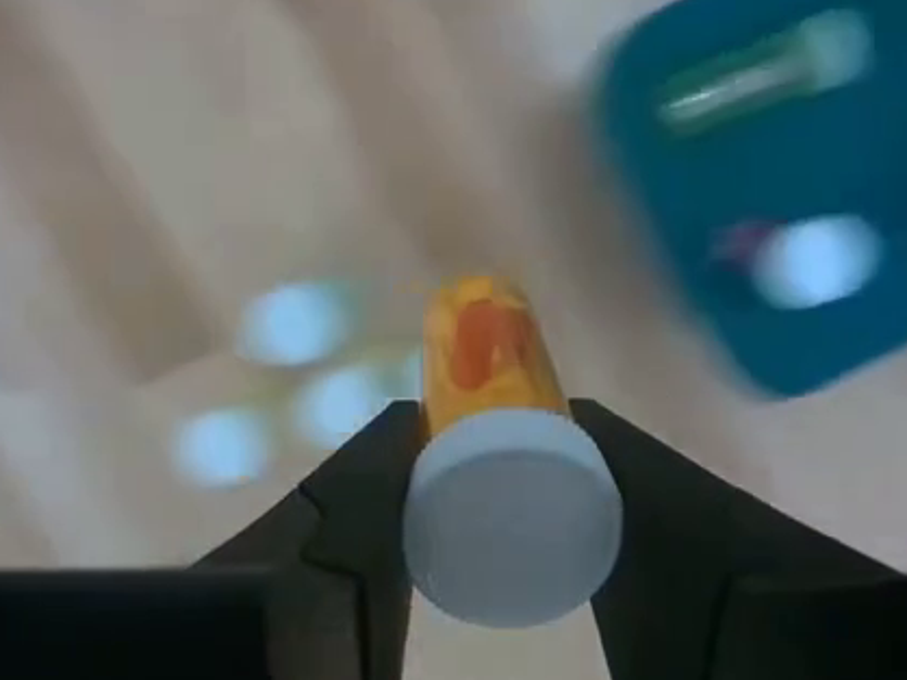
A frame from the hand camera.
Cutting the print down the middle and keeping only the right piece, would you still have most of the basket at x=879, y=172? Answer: yes
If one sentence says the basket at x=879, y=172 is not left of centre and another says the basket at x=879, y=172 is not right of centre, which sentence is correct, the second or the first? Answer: the first
